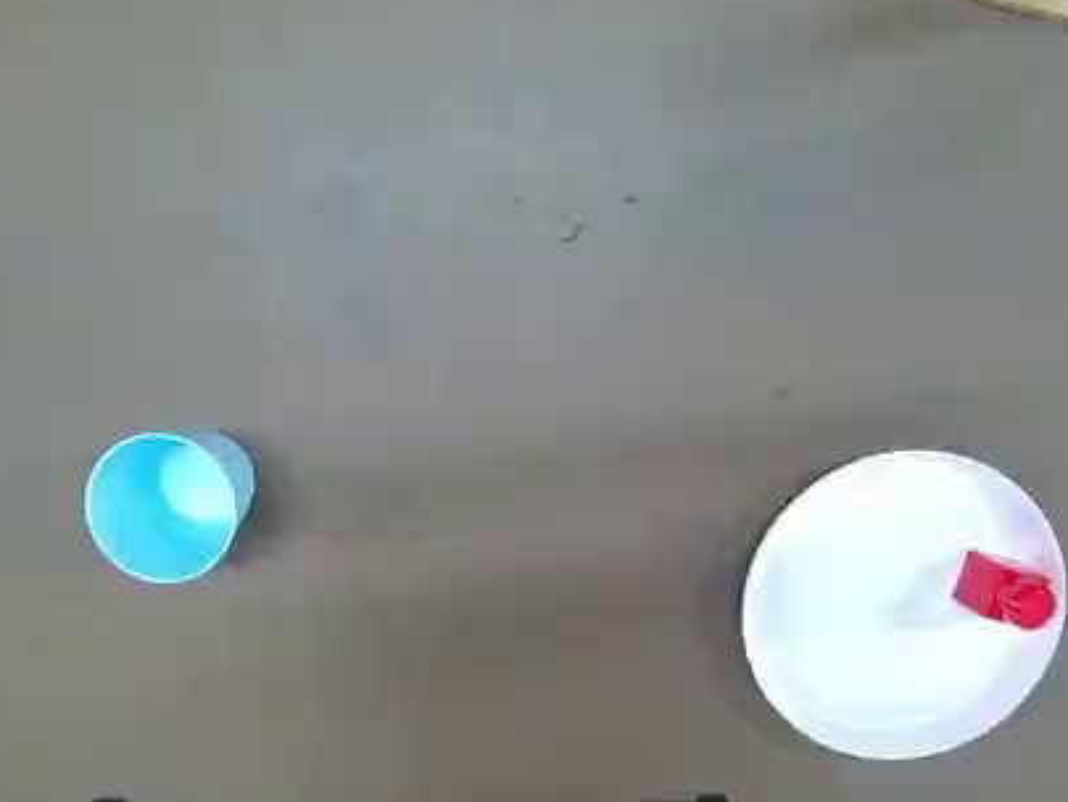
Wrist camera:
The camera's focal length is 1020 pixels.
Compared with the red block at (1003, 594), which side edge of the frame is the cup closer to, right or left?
left
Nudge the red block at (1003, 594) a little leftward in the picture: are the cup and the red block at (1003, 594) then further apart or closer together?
closer together
